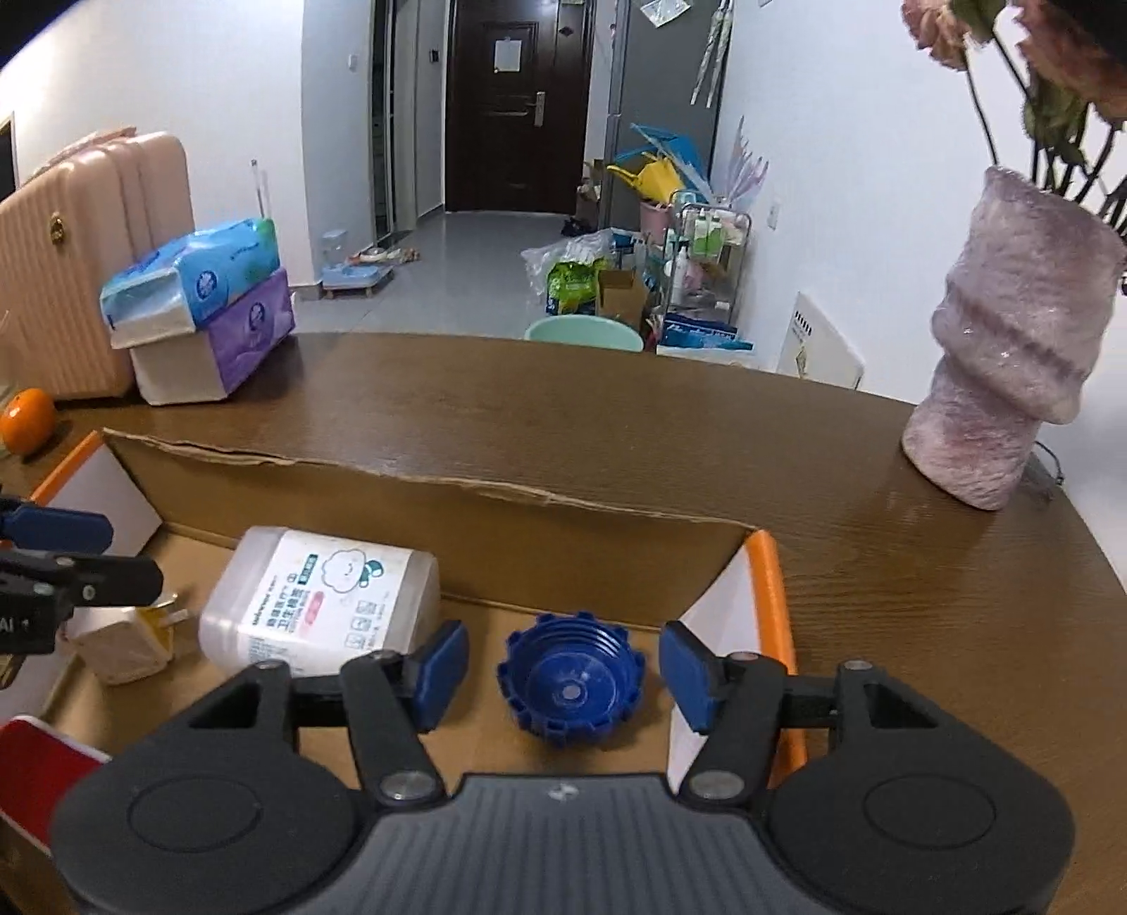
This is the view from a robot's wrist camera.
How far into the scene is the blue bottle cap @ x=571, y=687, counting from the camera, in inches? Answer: 7.6 in
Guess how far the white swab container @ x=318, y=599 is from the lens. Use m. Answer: 0.169 m
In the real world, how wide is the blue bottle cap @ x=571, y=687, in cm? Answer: 5.3 cm
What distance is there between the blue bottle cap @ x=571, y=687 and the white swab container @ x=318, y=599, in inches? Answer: 3.9 in
